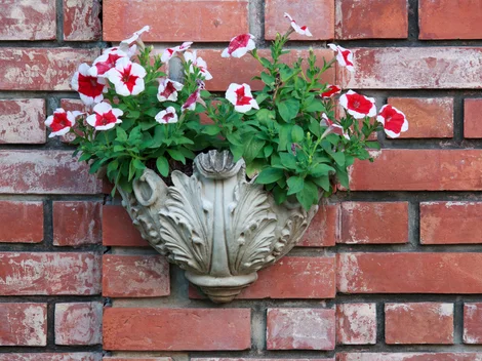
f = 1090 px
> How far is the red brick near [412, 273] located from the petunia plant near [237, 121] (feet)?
1.2
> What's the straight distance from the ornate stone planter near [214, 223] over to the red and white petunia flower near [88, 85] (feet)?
0.8
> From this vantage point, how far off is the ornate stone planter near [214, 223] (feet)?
4.8
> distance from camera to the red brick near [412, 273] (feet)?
5.3
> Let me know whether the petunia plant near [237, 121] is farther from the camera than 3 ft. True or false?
true
